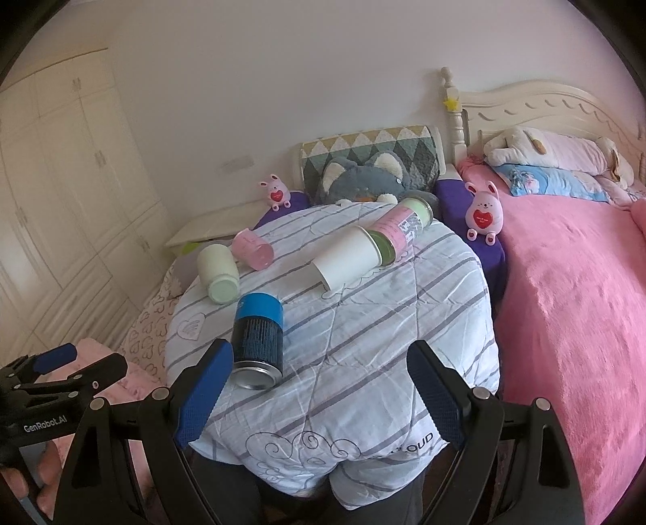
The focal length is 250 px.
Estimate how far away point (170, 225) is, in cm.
194.0
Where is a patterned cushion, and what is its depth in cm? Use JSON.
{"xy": [416, 144], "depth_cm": 94.7}
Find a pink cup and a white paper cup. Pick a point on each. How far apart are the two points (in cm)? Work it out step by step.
Pink cup: at (250, 248), depth ≈ 44.3 cm
White paper cup: at (353, 254), depth ≈ 34.6 cm
Offset in the image plane ≈ 17.5 cm
Depth offset = 44.3 − 34.6 = 9.7 cm
Straight-line distance = √(offset in the image plane² + depth offset²) = √(17.5² + 9.7²) = 20.0 cm
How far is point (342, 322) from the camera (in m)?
0.317
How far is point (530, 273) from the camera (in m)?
0.447
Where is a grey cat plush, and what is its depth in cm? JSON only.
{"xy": [382, 175], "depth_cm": 94.7}
